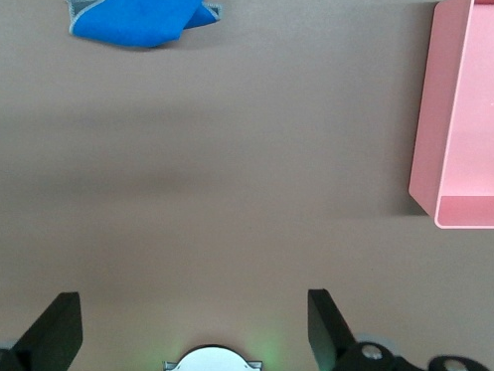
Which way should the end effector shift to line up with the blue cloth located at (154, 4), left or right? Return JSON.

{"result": "left"}

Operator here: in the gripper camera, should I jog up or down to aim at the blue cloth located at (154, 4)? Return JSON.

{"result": "up"}

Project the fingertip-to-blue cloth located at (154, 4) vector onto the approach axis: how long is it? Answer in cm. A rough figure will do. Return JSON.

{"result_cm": 38}

